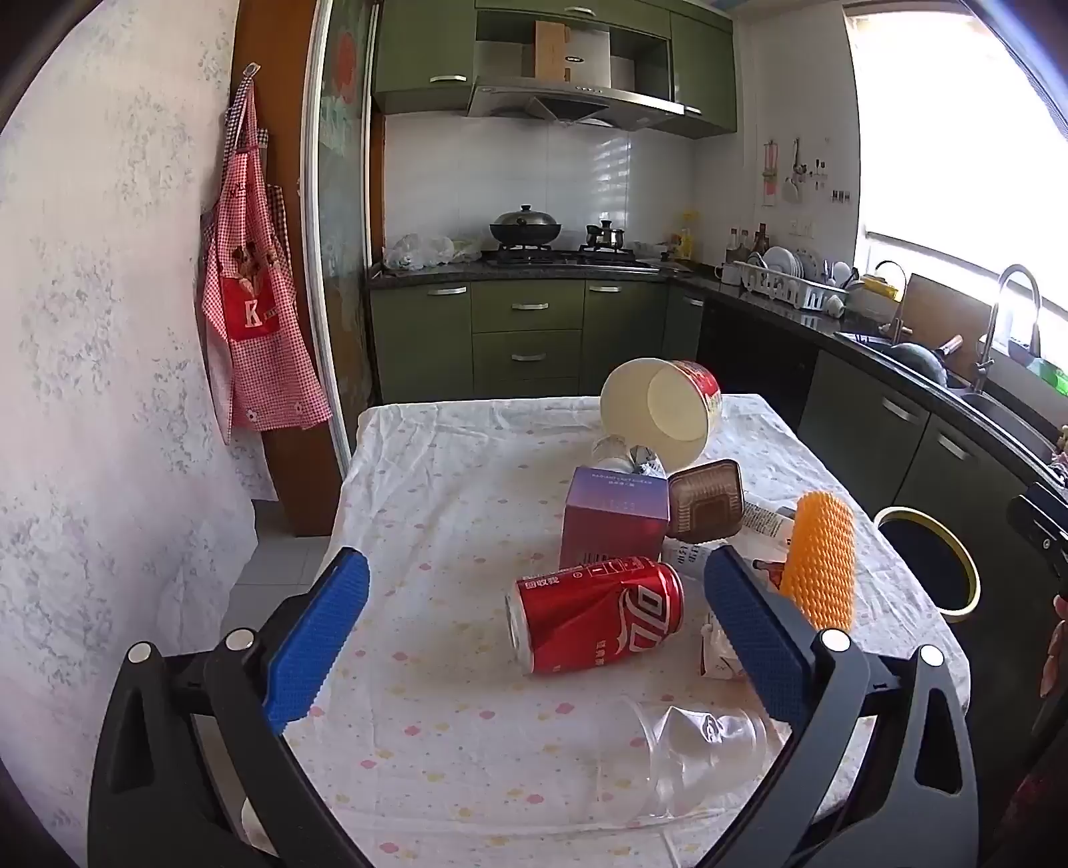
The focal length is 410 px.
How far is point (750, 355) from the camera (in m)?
1.238
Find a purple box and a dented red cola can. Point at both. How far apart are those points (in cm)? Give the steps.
Purple box: at (615, 515), depth ~ 29.1 cm
Dented red cola can: at (598, 615), depth ~ 23.8 cm
Difference across the image ~ 5.8 cm
Depth difference = 29.1 - 23.8 = 5.3 cm
Total distance = sqrt(difference across the image**2 + depth difference**2) = sqrt(5.8**2 + 5.3**2) = 7.9 cm
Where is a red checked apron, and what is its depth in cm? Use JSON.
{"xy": [251, 301], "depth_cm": 80.9}
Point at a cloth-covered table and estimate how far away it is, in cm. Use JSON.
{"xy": [434, 508], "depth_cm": 40.8}
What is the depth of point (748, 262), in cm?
146.2
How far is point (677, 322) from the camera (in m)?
1.662
